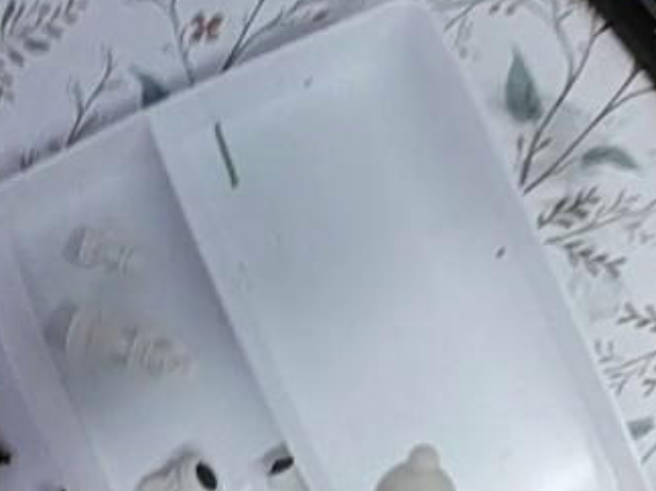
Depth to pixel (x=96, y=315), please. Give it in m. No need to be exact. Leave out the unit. 0.25
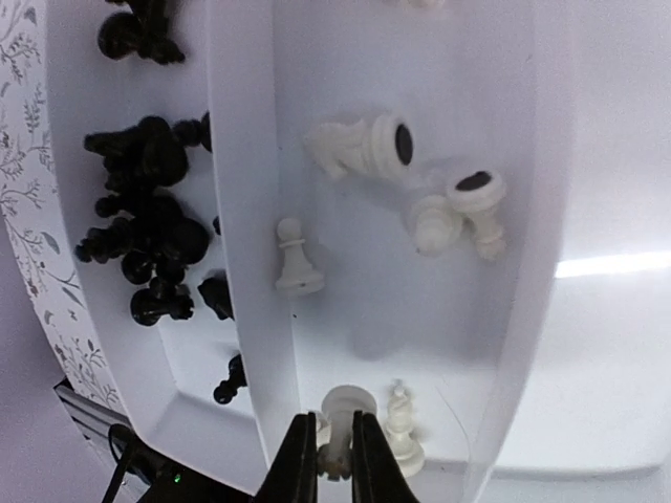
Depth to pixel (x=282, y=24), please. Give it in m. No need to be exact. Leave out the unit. 0.10
